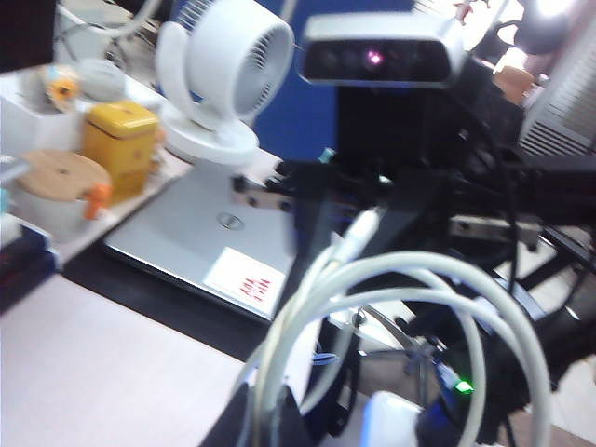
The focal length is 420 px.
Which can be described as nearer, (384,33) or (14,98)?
(384,33)

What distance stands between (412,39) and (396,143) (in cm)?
6.8

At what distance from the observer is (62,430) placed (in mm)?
353

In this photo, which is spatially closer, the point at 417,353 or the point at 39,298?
the point at 39,298

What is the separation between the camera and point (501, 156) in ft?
0.883

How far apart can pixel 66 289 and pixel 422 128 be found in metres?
0.418

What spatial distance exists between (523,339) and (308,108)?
8.709 ft

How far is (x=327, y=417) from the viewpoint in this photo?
3.712 feet

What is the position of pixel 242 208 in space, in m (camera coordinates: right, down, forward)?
(-0.108, -0.028, 0.719)

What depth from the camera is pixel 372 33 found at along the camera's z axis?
183mm

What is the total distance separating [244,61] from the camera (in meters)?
0.711

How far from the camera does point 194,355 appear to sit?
1.522 feet

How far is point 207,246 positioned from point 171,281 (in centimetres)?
8.7

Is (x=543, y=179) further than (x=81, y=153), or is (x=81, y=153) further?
(x=81, y=153)

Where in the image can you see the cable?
(374, 297)

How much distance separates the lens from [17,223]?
436 mm

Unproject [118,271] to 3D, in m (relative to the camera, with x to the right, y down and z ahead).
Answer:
(-0.227, 0.057, 0.514)

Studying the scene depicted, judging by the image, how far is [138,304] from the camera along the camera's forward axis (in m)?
0.487
